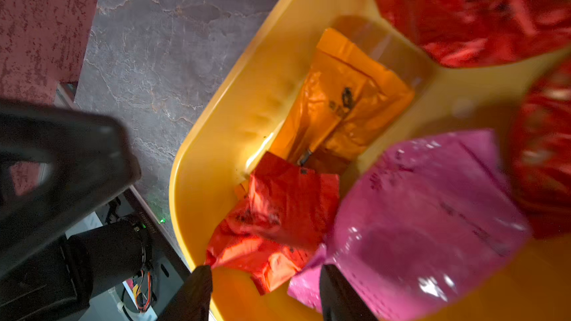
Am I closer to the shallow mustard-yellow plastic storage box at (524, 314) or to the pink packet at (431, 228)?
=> pink packet
